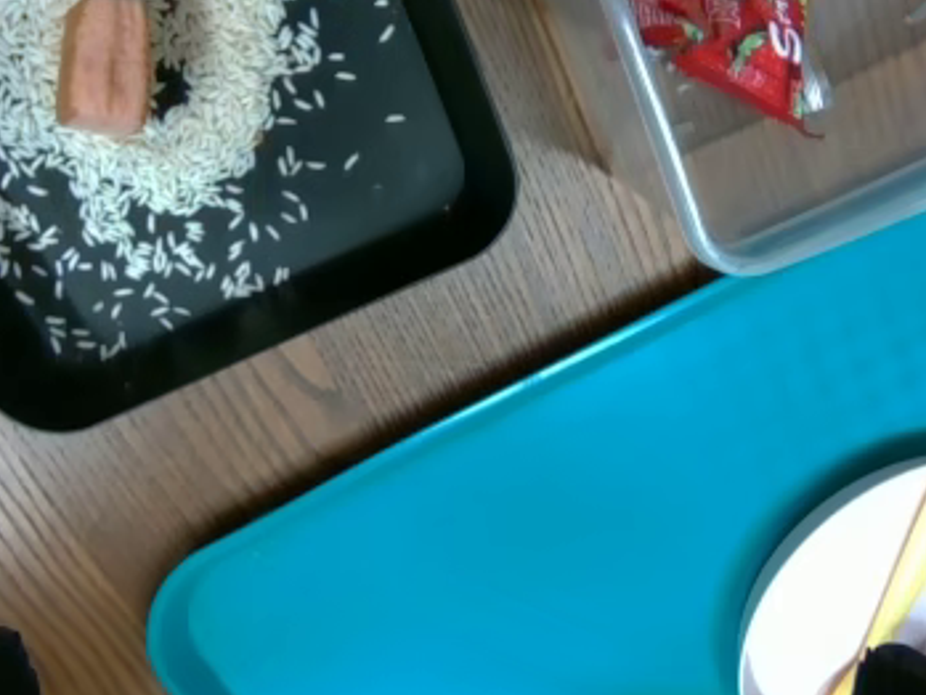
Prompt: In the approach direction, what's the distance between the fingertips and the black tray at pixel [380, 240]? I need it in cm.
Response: The remaining forward travel before the fingers are even with the black tray at pixel [380, 240] is 23 centimetres.

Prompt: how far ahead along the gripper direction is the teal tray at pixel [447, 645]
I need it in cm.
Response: The forward offset of the teal tray at pixel [447, 645] from the gripper's fingertips along the approach axis is 22 centimetres.

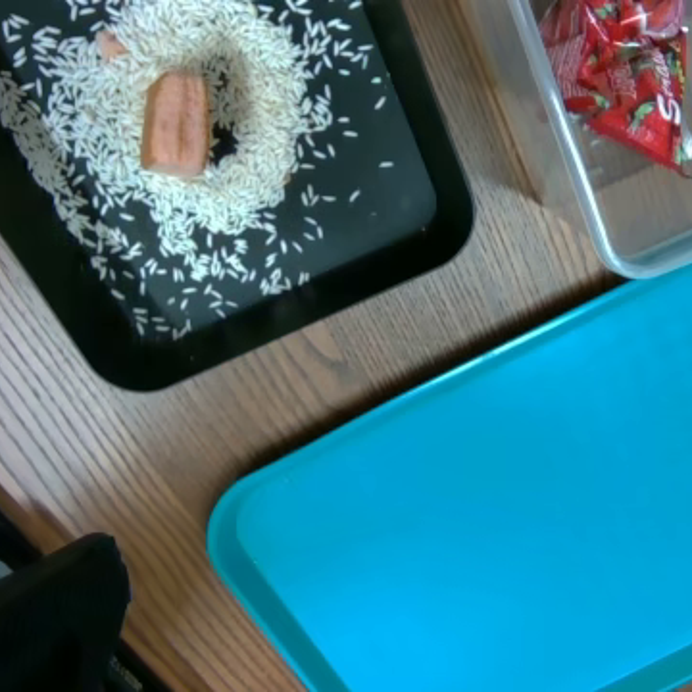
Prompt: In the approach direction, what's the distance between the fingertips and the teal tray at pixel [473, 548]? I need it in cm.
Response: The remaining forward travel before the fingers are even with the teal tray at pixel [473, 548] is 22 centimetres.

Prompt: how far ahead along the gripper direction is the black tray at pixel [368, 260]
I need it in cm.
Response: The forward offset of the black tray at pixel [368, 260] from the gripper's fingertips along the approach axis is 23 centimetres.

